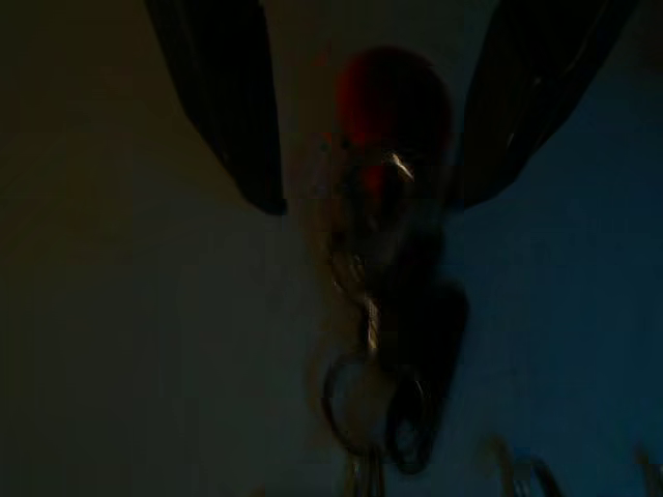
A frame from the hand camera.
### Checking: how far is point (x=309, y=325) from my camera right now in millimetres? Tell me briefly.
Roughly 101 millimetres from the viewpoint.

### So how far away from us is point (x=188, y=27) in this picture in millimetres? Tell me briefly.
It's 62 millimetres away.

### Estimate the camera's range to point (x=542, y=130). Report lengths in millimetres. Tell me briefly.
Roughly 78 millimetres.

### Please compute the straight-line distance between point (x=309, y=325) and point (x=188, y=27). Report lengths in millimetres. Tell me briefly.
My estimate is 67 millimetres.

